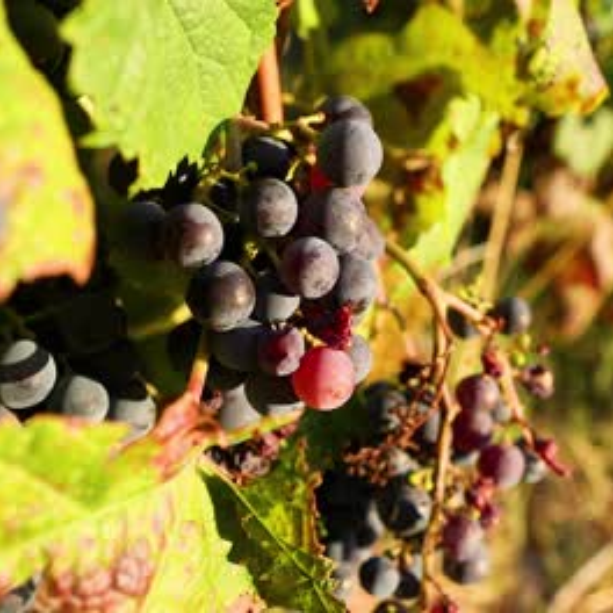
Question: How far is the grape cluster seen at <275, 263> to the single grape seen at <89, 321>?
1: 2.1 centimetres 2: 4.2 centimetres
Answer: 2

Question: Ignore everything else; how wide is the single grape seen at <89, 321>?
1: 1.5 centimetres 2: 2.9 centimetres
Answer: 1

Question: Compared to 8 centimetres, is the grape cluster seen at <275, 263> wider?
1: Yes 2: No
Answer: 2

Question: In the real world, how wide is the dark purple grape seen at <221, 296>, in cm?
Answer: 1.3 centimetres

